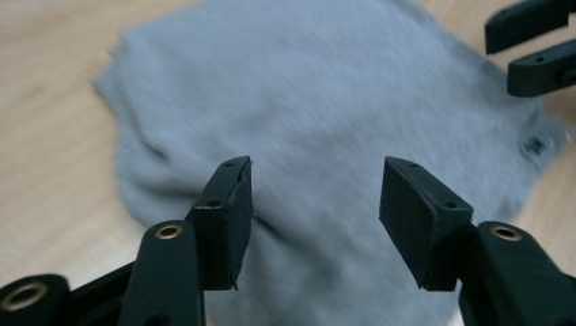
What's the front-to-back distance from the spot at pixel [302, 298] to the spot at pixel [310, 67], relative to the camera? Answer: About 0.068 meters further away.
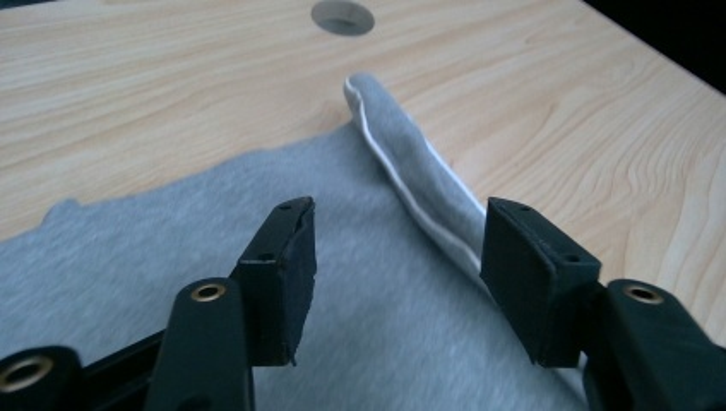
What's the front-to-back distance from the spot at pixel [130, 105] to the spot at pixel [721, 214], relative to the camera? Answer: About 0.034 meters further away.
